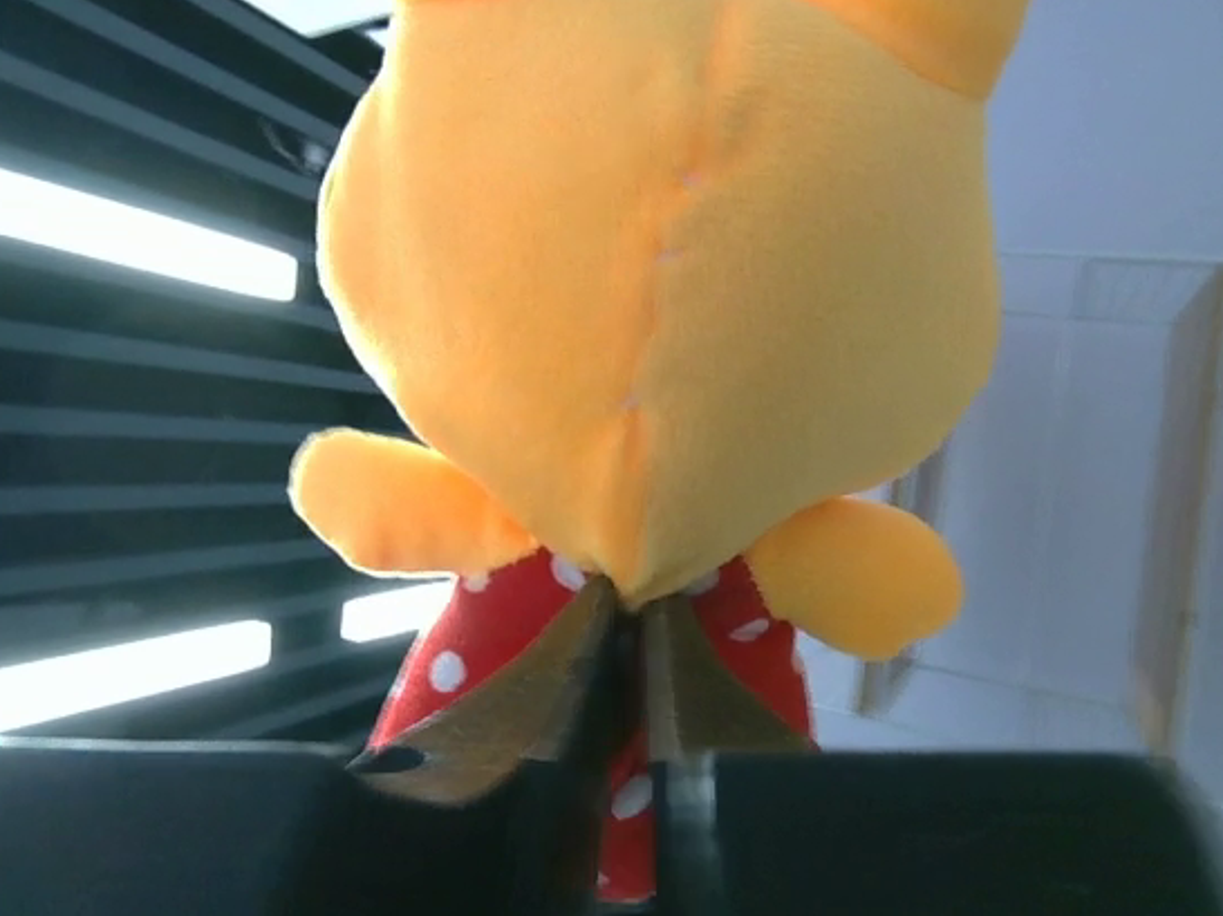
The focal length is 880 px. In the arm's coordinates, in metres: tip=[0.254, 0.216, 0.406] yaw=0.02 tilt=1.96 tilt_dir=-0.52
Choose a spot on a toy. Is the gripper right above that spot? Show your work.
Toy: pixel (659, 260)
Going straight down, the gripper lands at: (752, 627)
Offset right in the image: about -0.011 m
Offset up in the image: about -0.058 m, ignoring height (the point only appears above the landing spot because of the viewpoint)
Image right, in the arm's axes = (cos(yaw), sin(yaw)) = (cos(0.02), sin(0.02)) = (1.000, 0.020)
Image up, in the arm's axes = (-sin(yaw), cos(yaw)) = (-0.020, 1.000)
Move = offset right * image right + offset up * image up = -0.011 * (1.000, 0.020) + (-0.058) * (-0.020, 1.000) = (-0.010, -0.058) m
Target = tip + move = (0.254, 0.216) + (-0.010, -0.058) = (0.244, 0.158) m
Length of the move = sqrt((-0.010)^2 + (-0.058)^2) = 0.059 m
Lined up (within 0.02 m)? 0.059 >= 0.02, so no
